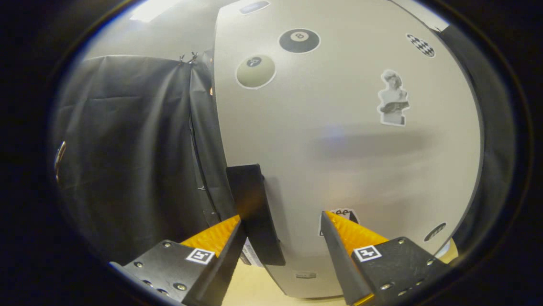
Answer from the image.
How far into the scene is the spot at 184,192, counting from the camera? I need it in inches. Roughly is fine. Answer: ~33 inches
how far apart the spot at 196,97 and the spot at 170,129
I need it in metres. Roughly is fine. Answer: ~0.25 metres
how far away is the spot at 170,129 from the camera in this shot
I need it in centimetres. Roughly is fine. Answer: ~76 centimetres
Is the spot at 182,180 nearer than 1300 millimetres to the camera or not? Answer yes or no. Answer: yes
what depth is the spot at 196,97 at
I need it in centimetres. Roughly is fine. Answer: ~75 centimetres
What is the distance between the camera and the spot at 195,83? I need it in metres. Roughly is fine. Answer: ~0.73 metres
